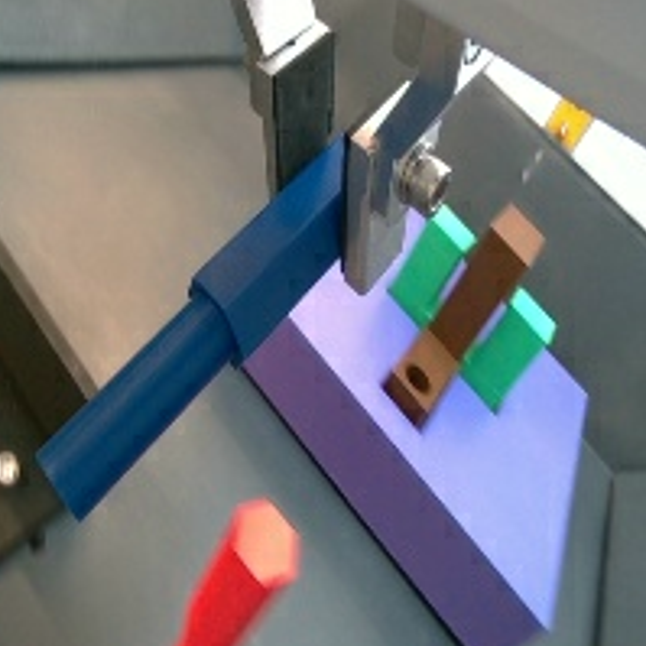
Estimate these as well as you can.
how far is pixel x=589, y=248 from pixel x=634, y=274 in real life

4.4 cm

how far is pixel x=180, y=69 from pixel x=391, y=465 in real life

39.6 cm

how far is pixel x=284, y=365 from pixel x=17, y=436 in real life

14.9 cm

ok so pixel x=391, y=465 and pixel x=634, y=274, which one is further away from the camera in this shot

Pixel x=634, y=274

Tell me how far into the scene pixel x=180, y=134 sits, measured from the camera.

46.0 cm

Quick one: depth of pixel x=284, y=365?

31.8 cm

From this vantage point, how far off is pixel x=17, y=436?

23.4 cm

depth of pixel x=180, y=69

52.6 cm

